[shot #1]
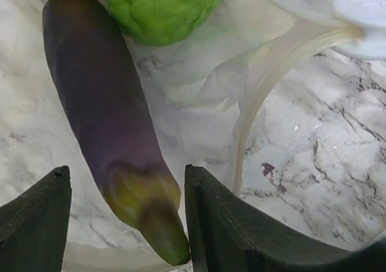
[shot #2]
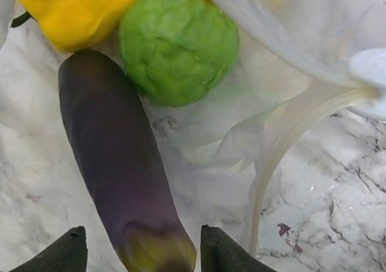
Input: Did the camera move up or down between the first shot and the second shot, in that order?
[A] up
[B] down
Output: A
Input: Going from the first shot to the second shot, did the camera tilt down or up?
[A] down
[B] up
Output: B
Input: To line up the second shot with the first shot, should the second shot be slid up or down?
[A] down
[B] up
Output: B
